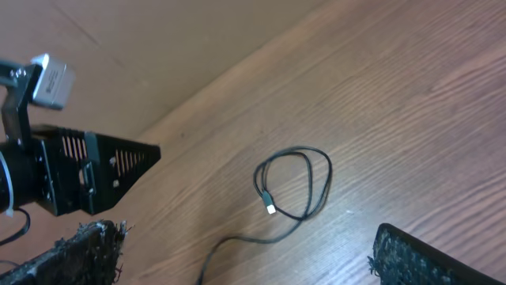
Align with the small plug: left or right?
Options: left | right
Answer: right
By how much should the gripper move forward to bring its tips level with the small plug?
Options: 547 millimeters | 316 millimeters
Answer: 316 millimeters
